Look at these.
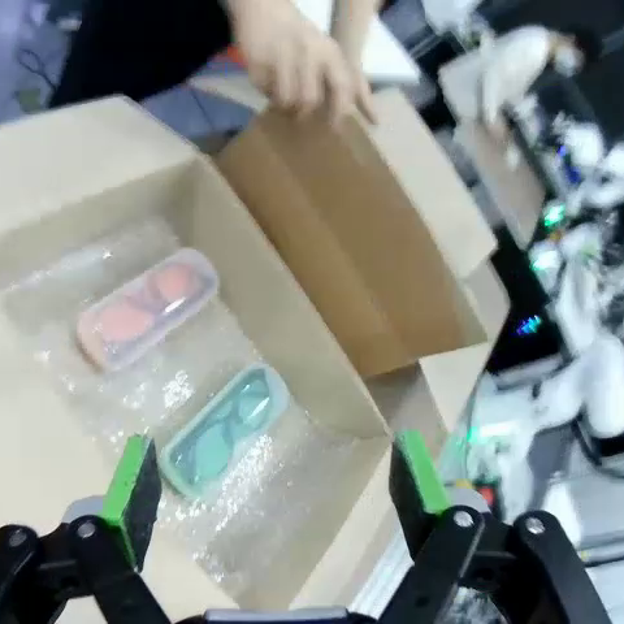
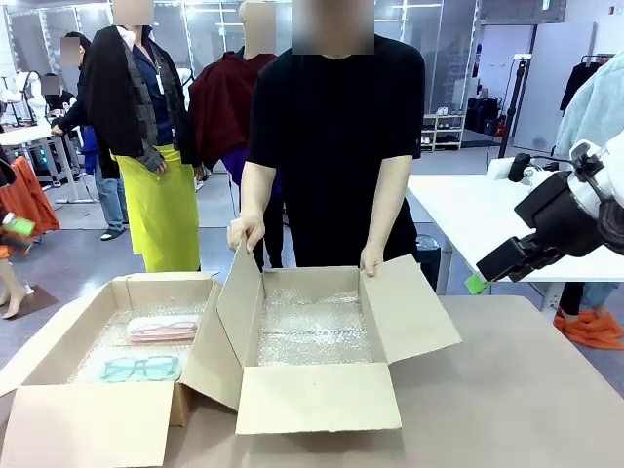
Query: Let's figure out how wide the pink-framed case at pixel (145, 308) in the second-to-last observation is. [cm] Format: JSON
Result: {"answer_cm": 6.2}
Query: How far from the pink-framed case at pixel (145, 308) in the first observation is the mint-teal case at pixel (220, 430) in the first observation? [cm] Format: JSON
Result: {"answer_cm": 13.6}
